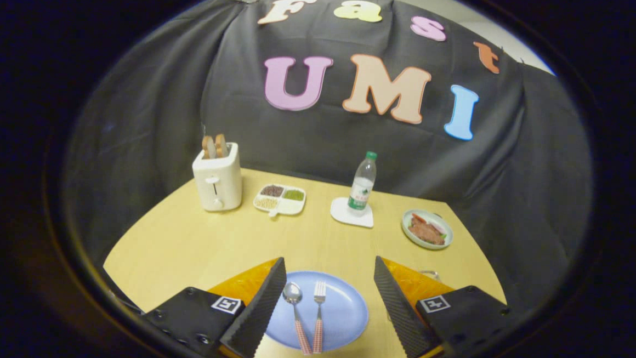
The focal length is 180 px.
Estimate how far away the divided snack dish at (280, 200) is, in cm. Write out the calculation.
Real size ≈ 16.8 cm
Opposite edges: (254, 199), (305, 203)
Size in pixels = √((305 − 254)² + (203 − 199)²) = 51 px
Depth = focal length × real size / size in pixels = 180 × 16.8 / 51 = 59.3 cm
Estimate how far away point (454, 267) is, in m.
0.386
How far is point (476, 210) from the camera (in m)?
0.788
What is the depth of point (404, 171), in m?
0.769
